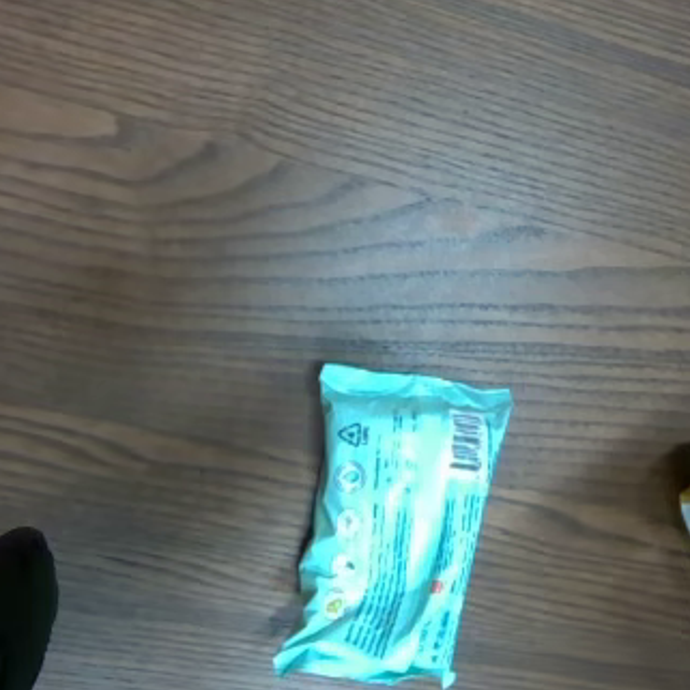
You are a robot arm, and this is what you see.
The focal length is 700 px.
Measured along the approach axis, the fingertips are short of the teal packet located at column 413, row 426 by 16.8 centimeters.
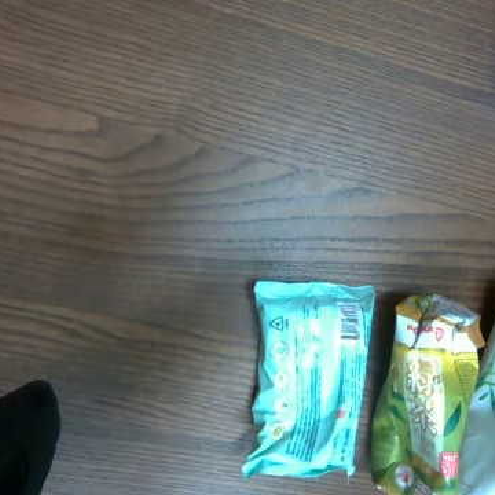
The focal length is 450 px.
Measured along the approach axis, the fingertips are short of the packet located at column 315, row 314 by 17.0 centimeters.
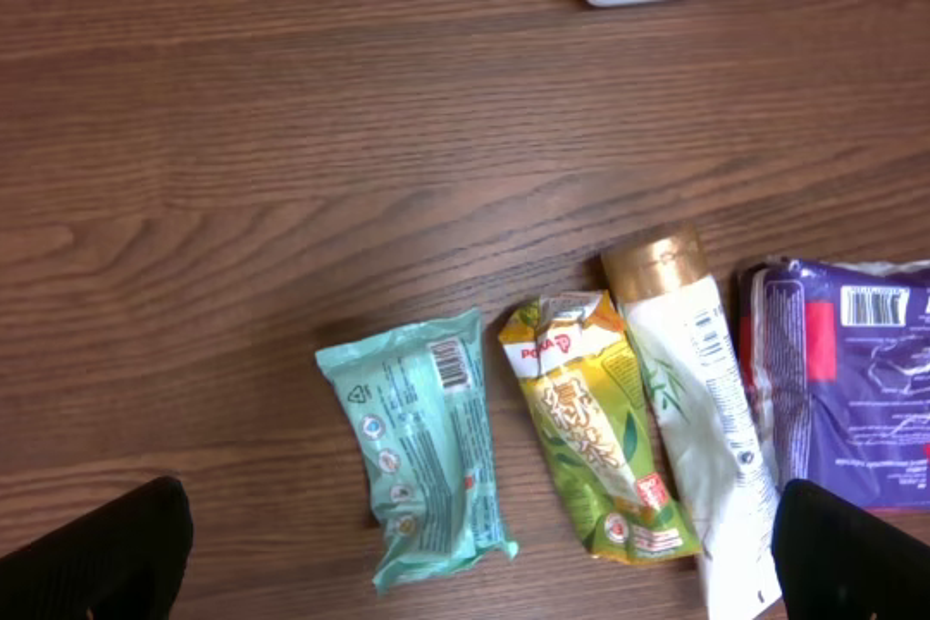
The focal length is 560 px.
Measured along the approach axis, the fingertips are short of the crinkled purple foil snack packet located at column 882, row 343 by 16.1 centimeters.
